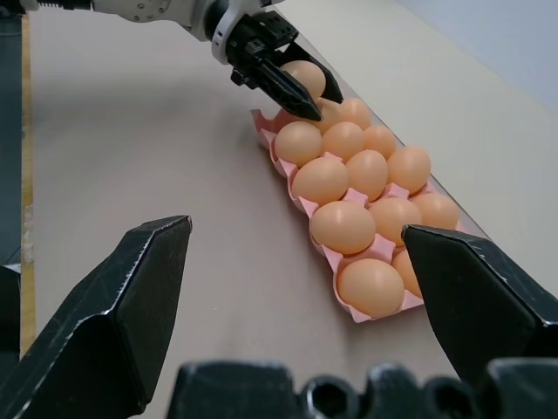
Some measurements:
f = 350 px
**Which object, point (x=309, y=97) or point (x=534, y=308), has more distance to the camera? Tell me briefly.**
As for point (x=309, y=97) and point (x=534, y=308), the farther away is point (x=309, y=97).

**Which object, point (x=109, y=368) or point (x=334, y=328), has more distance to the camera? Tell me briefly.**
As for point (x=109, y=368) and point (x=334, y=328), the farther away is point (x=334, y=328).

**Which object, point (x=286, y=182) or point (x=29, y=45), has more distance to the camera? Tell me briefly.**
As for point (x=286, y=182) and point (x=29, y=45), the farther away is point (x=29, y=45).

